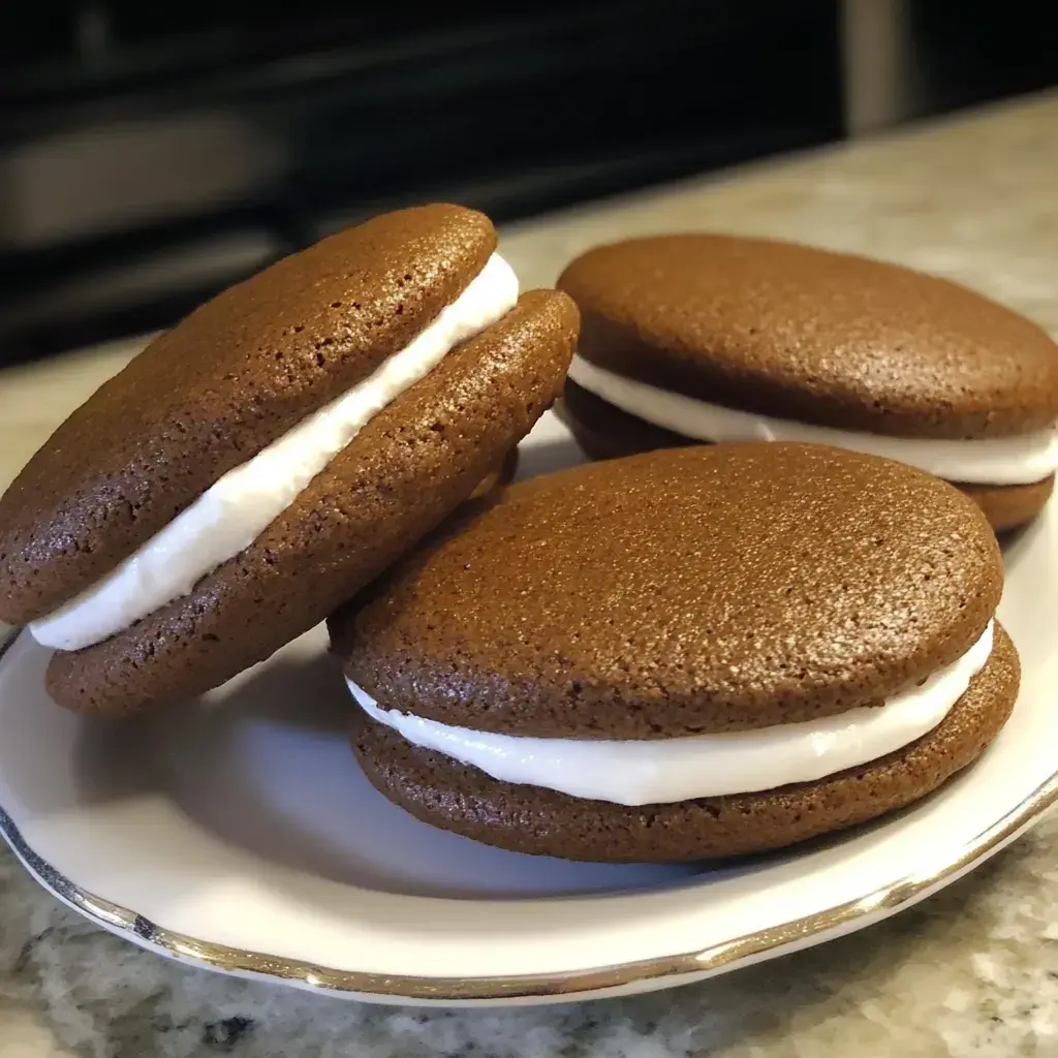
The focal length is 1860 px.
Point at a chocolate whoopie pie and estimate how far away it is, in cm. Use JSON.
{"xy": [684, 655], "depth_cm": 21.4}
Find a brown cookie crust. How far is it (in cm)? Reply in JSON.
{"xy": [687, 822], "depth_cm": 21.7}
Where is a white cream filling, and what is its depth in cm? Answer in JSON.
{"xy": [696, 754], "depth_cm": 21.5}
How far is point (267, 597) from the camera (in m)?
0.227
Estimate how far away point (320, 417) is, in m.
0.228
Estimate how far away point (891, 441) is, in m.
0.272
